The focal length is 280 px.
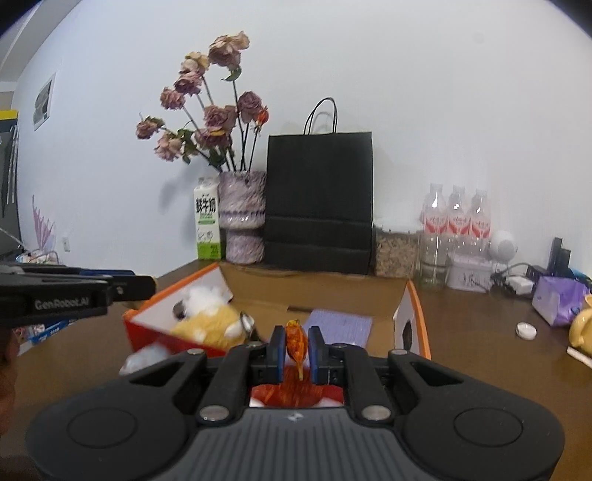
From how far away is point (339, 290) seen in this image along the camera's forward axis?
1.412 ft

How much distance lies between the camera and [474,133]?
0.537 meters

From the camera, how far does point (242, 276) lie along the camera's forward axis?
476 mm

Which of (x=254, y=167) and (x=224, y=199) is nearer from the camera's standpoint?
(x=224, y=199)

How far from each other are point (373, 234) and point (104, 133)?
47.14 inches

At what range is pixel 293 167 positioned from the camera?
0.615 metres

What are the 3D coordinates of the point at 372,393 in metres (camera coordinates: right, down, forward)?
(0.020, 0.033, 0.064)

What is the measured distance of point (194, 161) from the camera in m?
0.807

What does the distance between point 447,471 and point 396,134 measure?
2.368 feet

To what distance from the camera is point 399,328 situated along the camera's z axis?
0.365 metres

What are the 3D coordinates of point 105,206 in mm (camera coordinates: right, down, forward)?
(-870, -275, 1009)

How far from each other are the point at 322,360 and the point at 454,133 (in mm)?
711

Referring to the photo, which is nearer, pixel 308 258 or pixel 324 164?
pixel 324 164

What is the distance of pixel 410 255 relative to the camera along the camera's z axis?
58.5cm

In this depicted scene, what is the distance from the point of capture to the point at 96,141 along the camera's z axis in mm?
934

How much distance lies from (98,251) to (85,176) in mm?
390

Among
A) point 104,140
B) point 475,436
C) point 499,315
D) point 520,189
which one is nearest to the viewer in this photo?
point 475,436

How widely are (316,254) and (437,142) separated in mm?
426

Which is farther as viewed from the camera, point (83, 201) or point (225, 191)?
point (83, 201)

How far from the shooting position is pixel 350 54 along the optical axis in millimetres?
570

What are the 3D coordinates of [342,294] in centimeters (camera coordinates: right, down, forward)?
(7.2, 4.3, 43.0)

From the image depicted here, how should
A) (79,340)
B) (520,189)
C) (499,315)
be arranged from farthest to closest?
1. (520,189)
2. (499,315)
3. (79,340)

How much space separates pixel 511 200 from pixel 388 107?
409 millimetres
